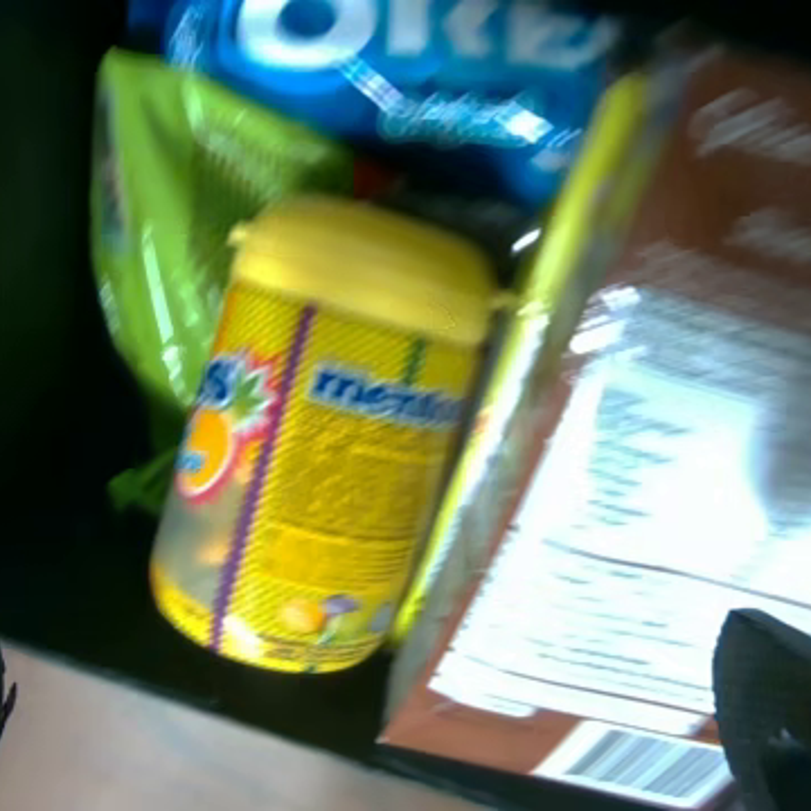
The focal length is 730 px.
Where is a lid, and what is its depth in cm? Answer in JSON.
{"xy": [332, 251], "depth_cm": 13.5}
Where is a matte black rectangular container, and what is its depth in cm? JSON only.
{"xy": [34, 559], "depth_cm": 19.3}
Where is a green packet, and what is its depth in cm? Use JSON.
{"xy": [201, 156], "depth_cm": 16.1}
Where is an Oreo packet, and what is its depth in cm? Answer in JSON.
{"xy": [447, 82], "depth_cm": 14.4}
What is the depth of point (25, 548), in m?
0.195
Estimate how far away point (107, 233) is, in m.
0.181
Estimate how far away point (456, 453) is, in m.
0.155
